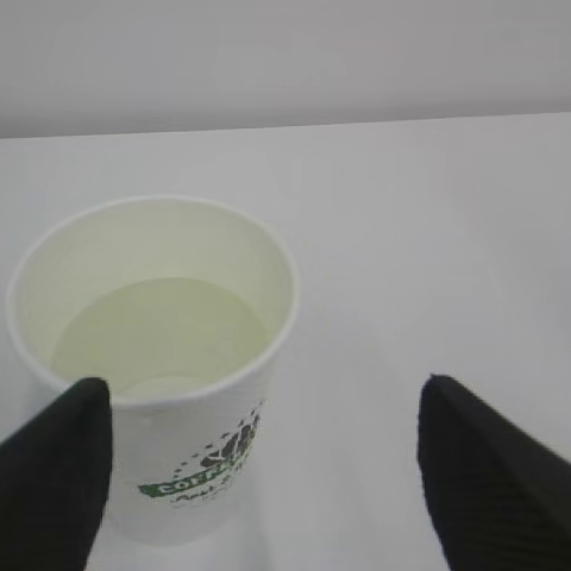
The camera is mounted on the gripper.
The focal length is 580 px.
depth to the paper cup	7 inches
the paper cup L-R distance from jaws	1 inch left
